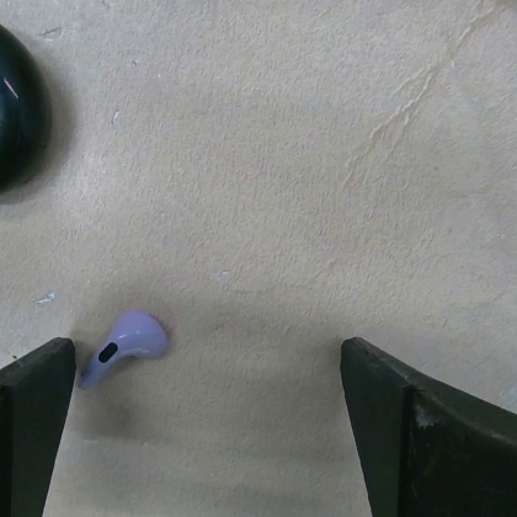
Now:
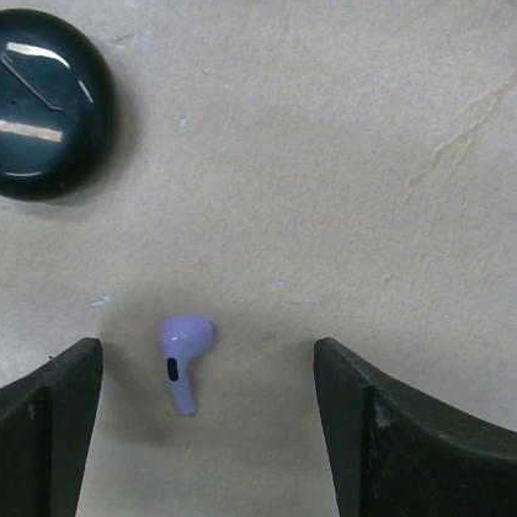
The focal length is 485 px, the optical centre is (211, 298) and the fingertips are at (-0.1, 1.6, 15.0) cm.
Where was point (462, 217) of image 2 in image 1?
[403, 198]
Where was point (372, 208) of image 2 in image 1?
[312, 193]
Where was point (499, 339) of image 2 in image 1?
[447, 318]
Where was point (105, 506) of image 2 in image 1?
[65, 503]
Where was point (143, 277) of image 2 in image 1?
[87, 273]
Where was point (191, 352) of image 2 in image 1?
[141, 346]
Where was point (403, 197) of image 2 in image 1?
[343, 180]
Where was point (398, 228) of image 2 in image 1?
[339, 211]
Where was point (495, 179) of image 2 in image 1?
[434, 158]
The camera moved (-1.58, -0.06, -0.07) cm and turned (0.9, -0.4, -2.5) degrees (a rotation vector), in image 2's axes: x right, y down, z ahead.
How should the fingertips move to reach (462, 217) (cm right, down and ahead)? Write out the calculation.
In image 1: (403, 198)
Lens distortion: small
Corrected for the turn = (403, 198) rotated by (-0.9, 0.4, 2.5) degrees = (410, 214)
Shift in x = 410 - 462 = -52 px
Pixels from centre = 410 - 211 = 199 px
Depth = (focal length × move right - pixels from centre × move ahead) / shift = (485 × (-1.58) - 199 × (-0.07)) / (-52) = (-766.3 - (-13.93)) / (-52) = -752.37 / (-52) = 14.5 cm
Right of the camera = (x - centre x) × depth / focal length = (462 - 211) × 14.5 / 485 = 7.5 cm
Down from the camera = (y - centre y) × depth / focal length = (217 - 298) × 14.5 / 485 = -2.4 cm
Offset = (right, down, depth) - fingertips = (7.5, -2.4, 14.5) - (-0.1, 1.6, 15.0) = (7.6, -4.0, -0.5) cm
Between the fingers? no
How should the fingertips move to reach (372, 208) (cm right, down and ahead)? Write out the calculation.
In image 1: (312, 193)
Lens distortion: small
Corrected for the turn = (312, 193) rotated by (-0.9, 0.4, 2.5) degrees = (320, 205)
Shift in x = 320 - 372 = -52 px
Pixels from centre = 320 - 211 = 109 px
Depth = (focal length × move right - pixels from centre × move ahead) / shift = (485 × (-1.58) - 109 × (-0.07)) / (-52) = (-766.3 - (-7.63)) / (-52) = -758.67 / (-52) = 14.6 cm
Right of the camera = (x - centre x) × depth / focal length = (372 - 211) × 14.6 / 485 = 4.8 cm
Down from the camera = (y - centre y) × depth / focal length = (208 - 298) × 14.6 / 485 = -2.7 cm
Offset = (right, down, depth) - fingertips = (4.8, -2.7, 14.6) - (-0.1, 1.6, 15.0) = (4.9, -4.3, -0.4) cm
Between the fingers? no
